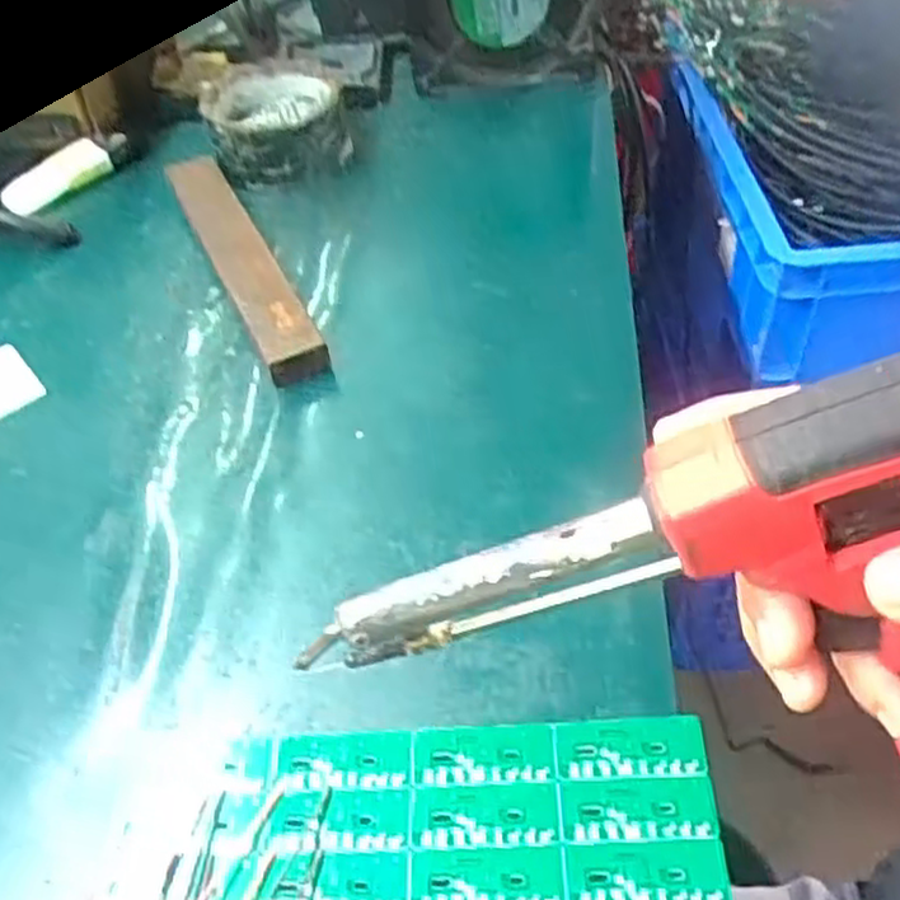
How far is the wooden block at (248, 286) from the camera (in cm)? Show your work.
Opposite edges: (191, 159), (310, 381)
True size ≈ 13.6 cm
Size in the image = √((310 - 191)² + (381 - 159)²) = 252 px
Focal length ≈ 950 px
Depth = focal length · true size / size in the image = 950 · 13.6 / 252 = 51.3 cm
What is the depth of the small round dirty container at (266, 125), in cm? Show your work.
Opposite edges: (203, 120), (348, 120)
True size ≈ 8.9 cm
Size in the image = 348 - 203 = 145 px
Depth = focal length · true size / size in the image = 950 · 8.9 / 145 = 58.3 cm
